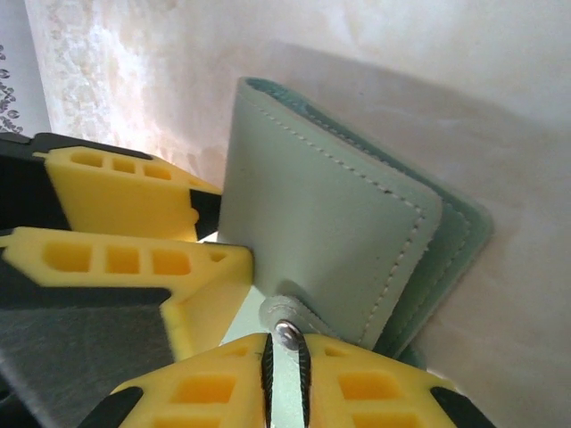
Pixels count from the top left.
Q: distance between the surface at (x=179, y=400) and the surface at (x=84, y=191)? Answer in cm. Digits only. 8.2
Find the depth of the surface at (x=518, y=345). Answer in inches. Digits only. 2.8
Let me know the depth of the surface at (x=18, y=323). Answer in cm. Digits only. 6.6
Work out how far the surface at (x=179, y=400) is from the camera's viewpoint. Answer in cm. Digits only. 6.6
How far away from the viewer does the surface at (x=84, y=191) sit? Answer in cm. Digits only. 11.7
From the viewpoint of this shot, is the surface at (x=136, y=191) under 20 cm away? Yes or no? yes
